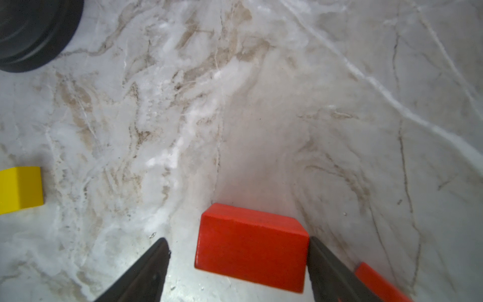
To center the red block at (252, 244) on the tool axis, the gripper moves 0.9 centimeters to the right and 0.3 centimeters up.
